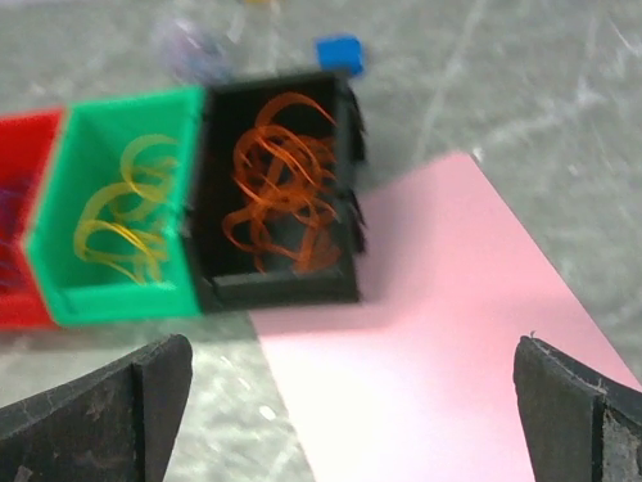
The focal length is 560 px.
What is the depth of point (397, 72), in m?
0.523
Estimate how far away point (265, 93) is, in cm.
44.1
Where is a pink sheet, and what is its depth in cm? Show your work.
Pixel: (390, 365)
Opposite edges: (314, 470), (564, 283)
Apparent size = sqrt((564 - 314)^2 + (470 - 283)^2) = 312 px
Real size ≈ 21.9 cm
Distance from the camera = focal length * real size / apparent size = 560 * 21.9 / 312 = 39.3 cm
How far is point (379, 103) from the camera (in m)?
0.509
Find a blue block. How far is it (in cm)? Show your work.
Pixel: (340, 46)
Opposite edges: (318, 58), (362, 54)
Apparent size = sqrt((362 - 318)^2 + (58 - 54)^2) = 44 px
Real size ≈ 4.2 cm
Distance from the camera = focal length * real size / apparent size = 560 * 4.2 / 44 = 53.5 cm
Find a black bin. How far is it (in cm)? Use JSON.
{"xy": [235, 285], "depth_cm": 39.9}
